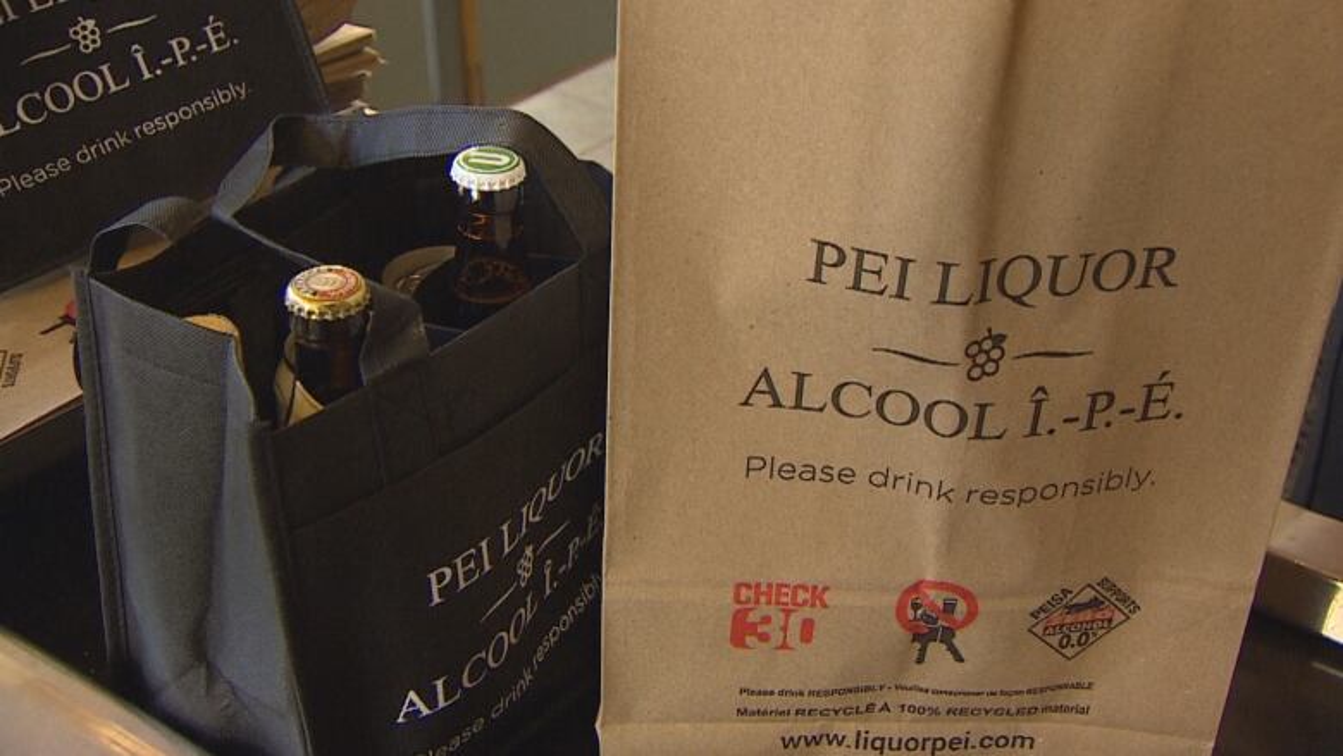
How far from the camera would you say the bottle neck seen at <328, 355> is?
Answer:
Approximately 0.781m
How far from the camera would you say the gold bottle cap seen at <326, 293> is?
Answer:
Approximately 0.761m
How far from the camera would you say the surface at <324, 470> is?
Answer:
Approximately 0.740m
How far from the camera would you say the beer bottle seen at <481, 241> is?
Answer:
Approximately 0.849m
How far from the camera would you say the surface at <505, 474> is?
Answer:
Approximately 0.811m
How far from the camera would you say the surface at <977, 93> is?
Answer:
Approximately 0.726m
